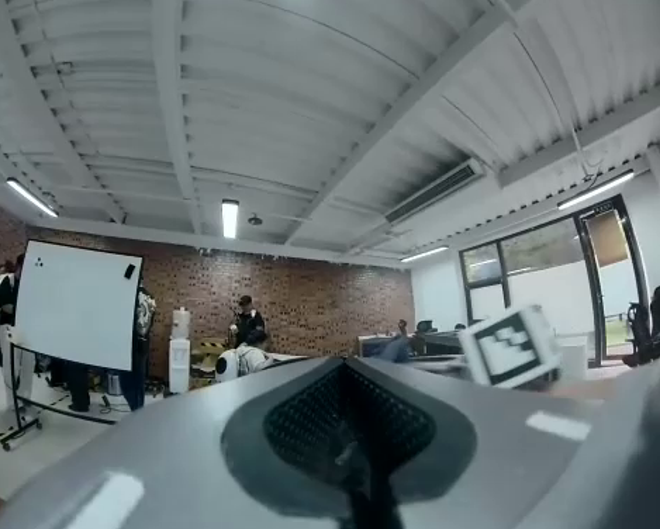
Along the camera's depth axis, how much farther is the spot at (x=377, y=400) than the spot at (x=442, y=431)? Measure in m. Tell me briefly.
Roughly 0.031 metres farther from the camera.

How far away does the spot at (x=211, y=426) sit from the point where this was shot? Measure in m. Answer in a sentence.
The depth is 0.052 metres.

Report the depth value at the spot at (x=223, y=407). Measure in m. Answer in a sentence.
That's 0.062 metres.

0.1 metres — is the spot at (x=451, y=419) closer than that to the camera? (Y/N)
Y

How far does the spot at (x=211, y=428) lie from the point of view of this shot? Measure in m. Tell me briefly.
0.051 metres from the camera.

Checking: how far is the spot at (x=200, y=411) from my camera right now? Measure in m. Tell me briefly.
Roughly 0.058 metres from the viewpoint.

